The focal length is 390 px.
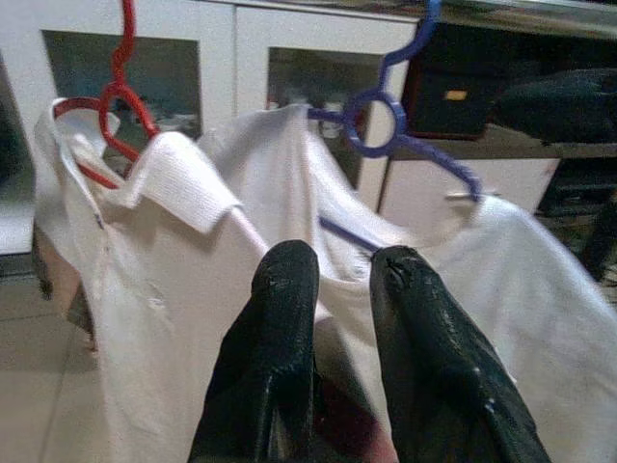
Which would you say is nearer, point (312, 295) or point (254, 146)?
point (312, 295)

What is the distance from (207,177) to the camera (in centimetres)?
17.8

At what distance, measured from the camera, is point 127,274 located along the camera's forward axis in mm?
243

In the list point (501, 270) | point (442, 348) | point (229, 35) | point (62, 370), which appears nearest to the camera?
point (442, 348)

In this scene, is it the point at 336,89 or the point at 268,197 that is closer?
the point at 268,197

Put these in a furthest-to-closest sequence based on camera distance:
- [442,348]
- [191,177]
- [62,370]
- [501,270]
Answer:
[62,370]
[501,270]
[191,177]
[442,348]

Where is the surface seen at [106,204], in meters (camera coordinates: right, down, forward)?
(-0.118, -0.015, 0.222)

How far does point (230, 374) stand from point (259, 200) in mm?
250

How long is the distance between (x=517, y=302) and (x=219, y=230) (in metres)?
0.198

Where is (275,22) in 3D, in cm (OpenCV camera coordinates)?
(-7.1, -37.5, 70.7)

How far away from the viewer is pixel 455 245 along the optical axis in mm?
252

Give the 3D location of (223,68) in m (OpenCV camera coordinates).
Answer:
(-0.167, -0.297, 0.718)

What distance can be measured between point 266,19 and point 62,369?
93.0cm

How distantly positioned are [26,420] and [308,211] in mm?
947

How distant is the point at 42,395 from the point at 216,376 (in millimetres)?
1092

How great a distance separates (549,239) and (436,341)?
21.9 centimetres

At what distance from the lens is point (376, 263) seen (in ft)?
0.305

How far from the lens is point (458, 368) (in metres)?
0.060

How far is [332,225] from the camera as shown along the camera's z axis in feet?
0.956

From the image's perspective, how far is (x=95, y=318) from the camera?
0.266m

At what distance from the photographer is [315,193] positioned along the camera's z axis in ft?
0.937

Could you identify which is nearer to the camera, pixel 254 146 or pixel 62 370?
pixel 254 146

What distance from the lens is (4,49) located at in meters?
0.596
